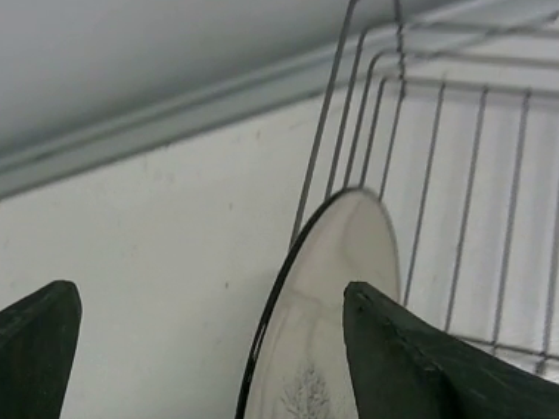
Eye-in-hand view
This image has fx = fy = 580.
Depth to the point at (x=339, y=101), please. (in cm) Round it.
48
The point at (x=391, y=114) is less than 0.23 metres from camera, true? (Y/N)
N
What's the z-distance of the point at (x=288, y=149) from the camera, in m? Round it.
0.48
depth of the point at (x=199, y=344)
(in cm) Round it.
43
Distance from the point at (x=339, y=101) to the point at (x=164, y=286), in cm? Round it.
21
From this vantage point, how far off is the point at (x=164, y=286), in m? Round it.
0.46
